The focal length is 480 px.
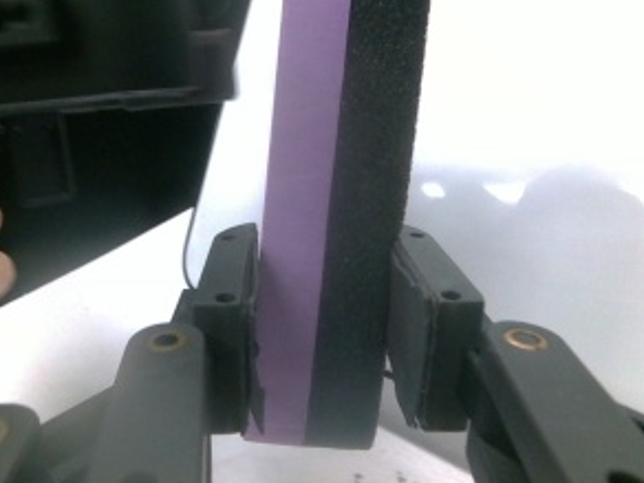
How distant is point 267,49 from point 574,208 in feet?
0.67

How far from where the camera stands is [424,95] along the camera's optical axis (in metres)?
0.21

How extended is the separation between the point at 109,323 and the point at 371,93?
1.040ft

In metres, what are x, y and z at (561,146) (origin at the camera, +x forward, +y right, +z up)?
(0.171, 0.081, 0.033)

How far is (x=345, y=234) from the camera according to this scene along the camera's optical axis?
0.09 metres

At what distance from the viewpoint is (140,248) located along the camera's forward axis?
1.511 feet

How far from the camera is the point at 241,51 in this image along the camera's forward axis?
31.4 centimetres

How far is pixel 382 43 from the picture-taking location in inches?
3.23

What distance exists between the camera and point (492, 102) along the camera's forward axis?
191 millimetres

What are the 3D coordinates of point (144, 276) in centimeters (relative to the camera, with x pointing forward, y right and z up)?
(39.5, -15.1, -3.0)

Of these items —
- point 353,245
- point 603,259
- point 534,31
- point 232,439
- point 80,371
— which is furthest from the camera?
point 80,371

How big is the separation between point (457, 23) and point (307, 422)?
185 mm

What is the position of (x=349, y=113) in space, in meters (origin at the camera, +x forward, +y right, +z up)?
(0.083, 0.005, 0.022)

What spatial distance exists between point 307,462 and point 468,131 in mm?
149

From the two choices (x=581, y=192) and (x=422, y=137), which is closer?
(x=581, y=192)

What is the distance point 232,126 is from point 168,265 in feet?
0.52

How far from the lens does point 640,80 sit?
16.0cm

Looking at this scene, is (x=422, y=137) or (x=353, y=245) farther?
(x=422, y=137)

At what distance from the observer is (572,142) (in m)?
0.17

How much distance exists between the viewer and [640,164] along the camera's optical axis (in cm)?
15.5

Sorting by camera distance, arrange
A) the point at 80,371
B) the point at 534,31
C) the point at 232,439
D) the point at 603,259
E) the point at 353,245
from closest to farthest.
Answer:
the point at 353,245 < the point at 603,259 < the point at 534,31 < the point at 232,439 < the point at 80,371

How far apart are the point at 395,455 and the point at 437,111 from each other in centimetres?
14.1

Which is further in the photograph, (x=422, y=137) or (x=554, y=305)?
(x=422, y=137)
